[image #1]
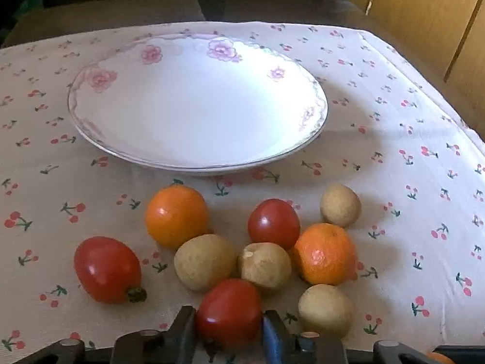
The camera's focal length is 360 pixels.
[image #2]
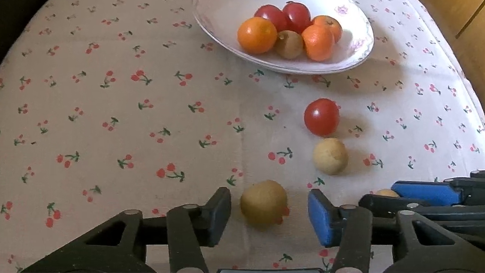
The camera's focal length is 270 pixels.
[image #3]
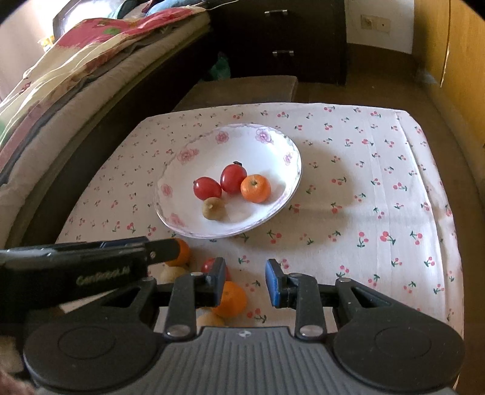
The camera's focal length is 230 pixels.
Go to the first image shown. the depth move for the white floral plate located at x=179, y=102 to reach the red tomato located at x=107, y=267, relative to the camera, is closer
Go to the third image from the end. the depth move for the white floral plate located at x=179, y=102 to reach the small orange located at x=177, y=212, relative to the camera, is closer
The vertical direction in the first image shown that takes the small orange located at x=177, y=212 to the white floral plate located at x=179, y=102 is up.
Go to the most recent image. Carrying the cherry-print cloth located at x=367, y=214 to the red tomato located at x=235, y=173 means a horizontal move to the left in the frame.
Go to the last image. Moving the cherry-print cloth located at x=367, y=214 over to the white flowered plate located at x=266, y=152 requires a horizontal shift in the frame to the left.
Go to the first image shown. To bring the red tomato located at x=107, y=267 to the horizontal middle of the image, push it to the right.
